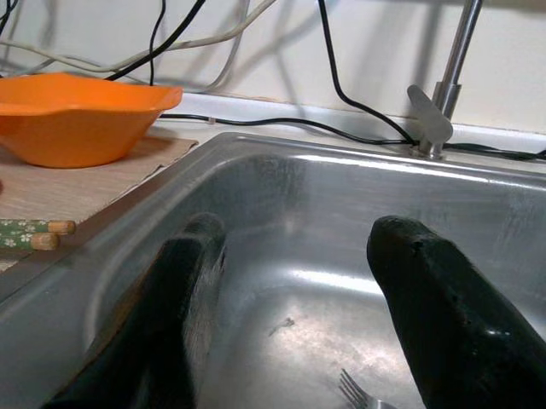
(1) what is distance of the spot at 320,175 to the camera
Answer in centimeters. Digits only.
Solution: 41
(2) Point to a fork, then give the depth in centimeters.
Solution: 358,393, 32 centimetres
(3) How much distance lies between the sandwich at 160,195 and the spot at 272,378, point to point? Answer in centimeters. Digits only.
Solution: sandwich not visible
